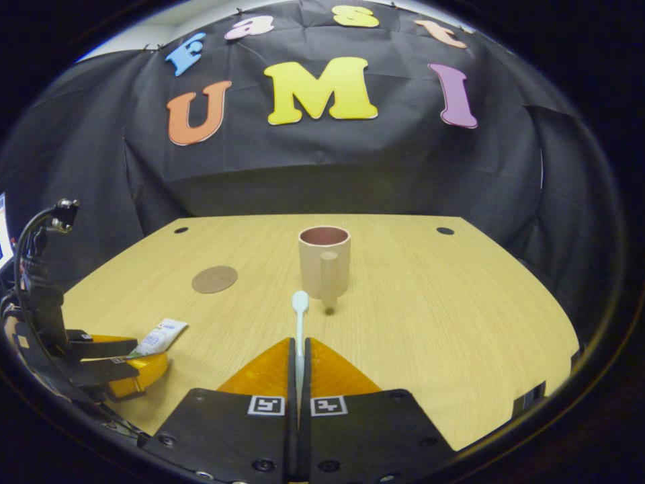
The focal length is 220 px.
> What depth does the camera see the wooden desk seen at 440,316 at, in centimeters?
27.0 cm.
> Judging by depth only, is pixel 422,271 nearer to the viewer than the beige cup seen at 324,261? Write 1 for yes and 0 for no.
0
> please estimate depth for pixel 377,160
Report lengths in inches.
24.5 in.
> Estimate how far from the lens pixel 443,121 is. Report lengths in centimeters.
50.9 cm.
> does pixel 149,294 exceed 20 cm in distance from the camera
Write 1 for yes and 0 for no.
1
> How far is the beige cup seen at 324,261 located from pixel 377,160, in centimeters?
51.3 cm.
